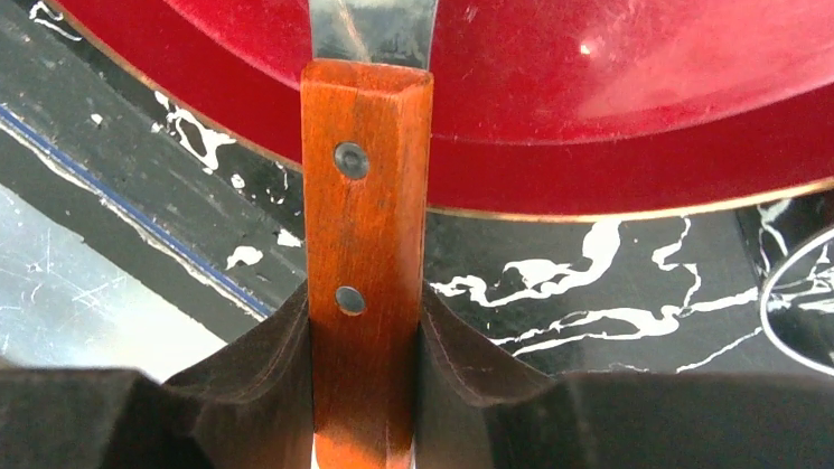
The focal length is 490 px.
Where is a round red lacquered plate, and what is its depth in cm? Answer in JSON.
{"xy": [638, 67], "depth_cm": 12.6}
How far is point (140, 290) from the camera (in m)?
0.296
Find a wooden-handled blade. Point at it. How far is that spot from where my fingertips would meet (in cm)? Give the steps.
Where the fingertips would meet: at (345, 281), depth ≈ 14.9 cm
Wooden-handled blade: at (365, 101), depth ≈ 7.5 cm
Ahead = object depth − fingertip depth = 7.5 − 14.9 = -7.4 cm
Right of the fingertips ≈ 0.7 cm
Down from the fingertips ≈ -3.6 cm
Total distance = √(ahead² + right² + down²) = √((-7.4)² + 0.7² + (-3.6)²) = 8.3 cm
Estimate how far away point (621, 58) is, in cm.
12.6
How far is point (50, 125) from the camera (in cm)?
21.9
